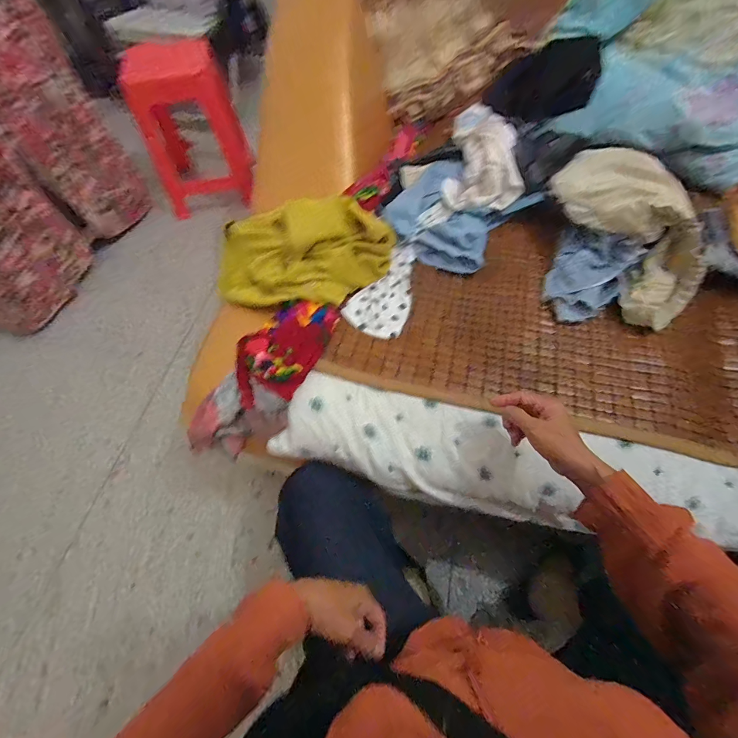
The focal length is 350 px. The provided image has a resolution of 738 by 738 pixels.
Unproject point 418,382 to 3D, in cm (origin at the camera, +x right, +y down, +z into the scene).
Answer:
(8.1, 2.2, 57.5)

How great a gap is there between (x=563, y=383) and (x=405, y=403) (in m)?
0.256

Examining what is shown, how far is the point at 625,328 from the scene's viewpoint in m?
0.596

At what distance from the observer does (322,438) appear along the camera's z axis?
55.3 centimetres

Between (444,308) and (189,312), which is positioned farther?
(189,312)

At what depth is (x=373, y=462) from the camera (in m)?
0.547

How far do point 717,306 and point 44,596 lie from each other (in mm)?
1516

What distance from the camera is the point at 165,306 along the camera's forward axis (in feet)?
3.924

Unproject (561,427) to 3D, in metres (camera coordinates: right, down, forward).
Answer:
(0.227, 0.068, 0.412)

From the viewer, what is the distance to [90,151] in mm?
1163

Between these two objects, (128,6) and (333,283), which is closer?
(333,283)

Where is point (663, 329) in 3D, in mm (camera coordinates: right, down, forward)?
(499, -67, 593)

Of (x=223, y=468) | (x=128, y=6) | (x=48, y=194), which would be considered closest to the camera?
(x=223, y=468)

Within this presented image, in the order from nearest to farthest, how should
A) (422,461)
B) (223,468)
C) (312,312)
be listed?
(422,461) < (312,312) < (223,468)

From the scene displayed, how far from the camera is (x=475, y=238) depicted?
2.207 ft

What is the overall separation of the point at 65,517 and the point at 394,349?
3.161ft

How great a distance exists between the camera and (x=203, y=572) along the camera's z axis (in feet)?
2.695

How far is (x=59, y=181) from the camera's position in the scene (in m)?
1.108

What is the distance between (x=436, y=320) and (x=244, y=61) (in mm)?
1888

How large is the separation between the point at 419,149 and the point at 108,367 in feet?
3.744

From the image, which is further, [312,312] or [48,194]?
[48,194]

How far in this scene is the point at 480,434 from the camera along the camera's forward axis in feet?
1.783

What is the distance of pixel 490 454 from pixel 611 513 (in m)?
0.179
